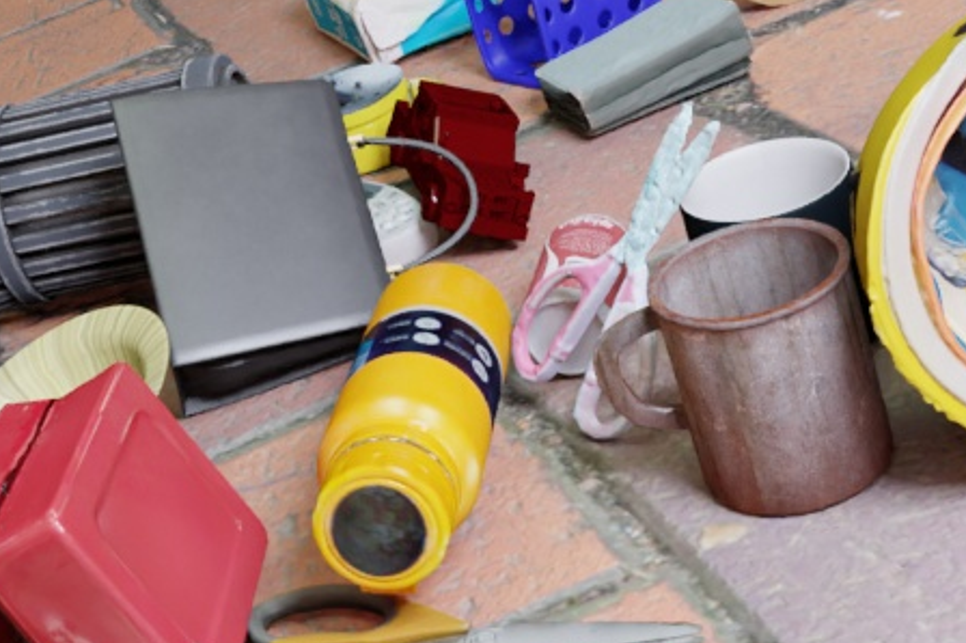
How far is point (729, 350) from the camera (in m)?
0.842
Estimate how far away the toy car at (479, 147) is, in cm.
124.7
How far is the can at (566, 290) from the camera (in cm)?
106.3
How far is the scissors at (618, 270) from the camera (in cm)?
96.1
